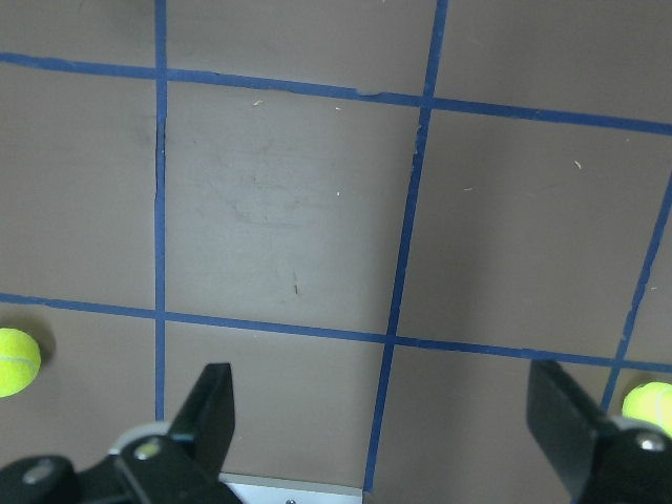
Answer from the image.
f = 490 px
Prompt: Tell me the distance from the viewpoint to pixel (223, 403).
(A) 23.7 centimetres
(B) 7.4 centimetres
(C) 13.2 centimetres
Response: (C) 13.2 centimetres

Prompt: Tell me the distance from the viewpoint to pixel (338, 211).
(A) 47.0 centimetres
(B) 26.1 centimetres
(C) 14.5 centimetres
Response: (A) 47.0 centimetres

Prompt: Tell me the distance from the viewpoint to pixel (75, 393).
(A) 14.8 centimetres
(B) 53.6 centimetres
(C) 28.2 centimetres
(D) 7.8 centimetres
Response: (B) 53.6 centimetres

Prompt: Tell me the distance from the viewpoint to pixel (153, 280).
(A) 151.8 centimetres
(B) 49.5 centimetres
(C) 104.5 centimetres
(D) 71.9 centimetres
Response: (B) 49.5 centimetres

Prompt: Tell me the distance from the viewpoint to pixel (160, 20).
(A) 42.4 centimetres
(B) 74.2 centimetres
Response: (A) 42.4 centimetres

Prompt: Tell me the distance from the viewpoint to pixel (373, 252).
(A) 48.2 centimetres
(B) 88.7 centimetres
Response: (A) 48.2 centimetres

